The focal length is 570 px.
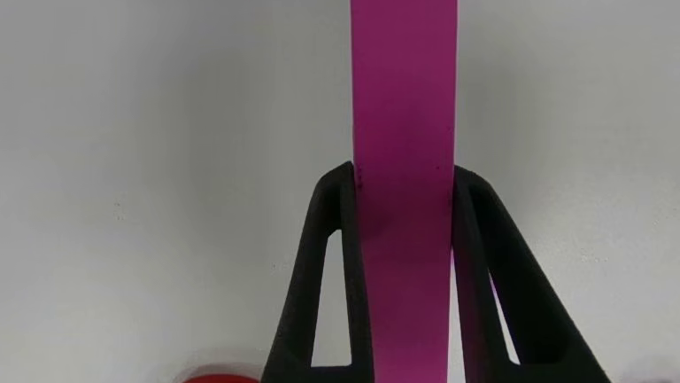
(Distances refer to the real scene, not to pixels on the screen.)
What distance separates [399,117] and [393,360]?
0.185 ft

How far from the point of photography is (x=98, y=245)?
18.2cm

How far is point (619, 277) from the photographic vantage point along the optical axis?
17.4 centimetres

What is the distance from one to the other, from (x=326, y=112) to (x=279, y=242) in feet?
0.140

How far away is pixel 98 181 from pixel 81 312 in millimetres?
44

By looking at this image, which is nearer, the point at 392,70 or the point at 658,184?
the point at 392,70

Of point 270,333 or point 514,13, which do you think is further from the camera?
point 270,333

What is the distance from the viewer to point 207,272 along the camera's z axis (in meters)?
0.181

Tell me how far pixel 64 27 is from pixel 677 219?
0.192 meters

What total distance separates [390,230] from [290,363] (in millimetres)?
48

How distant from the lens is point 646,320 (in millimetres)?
176

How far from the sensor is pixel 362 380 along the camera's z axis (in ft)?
0.255

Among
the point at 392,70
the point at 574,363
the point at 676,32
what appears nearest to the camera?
the point at 574,363

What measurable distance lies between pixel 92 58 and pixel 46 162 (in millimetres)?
35

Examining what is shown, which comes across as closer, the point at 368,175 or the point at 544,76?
the point at 368,175

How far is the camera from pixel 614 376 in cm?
18.0

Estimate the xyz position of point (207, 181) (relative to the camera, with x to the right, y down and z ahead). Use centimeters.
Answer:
(-4.0, -0.3, 17.6)

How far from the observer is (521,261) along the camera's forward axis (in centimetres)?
9.9

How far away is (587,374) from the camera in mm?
76

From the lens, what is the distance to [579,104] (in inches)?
6.50

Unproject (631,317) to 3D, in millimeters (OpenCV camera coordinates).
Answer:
(93, 40, 176)

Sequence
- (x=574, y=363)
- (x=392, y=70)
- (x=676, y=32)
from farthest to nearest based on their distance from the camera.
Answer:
(x=676, y=32) > (x=392, y=70) > (x=574, y=363)

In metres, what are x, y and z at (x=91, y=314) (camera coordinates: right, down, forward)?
(-0.080, 0.040, 0.186)
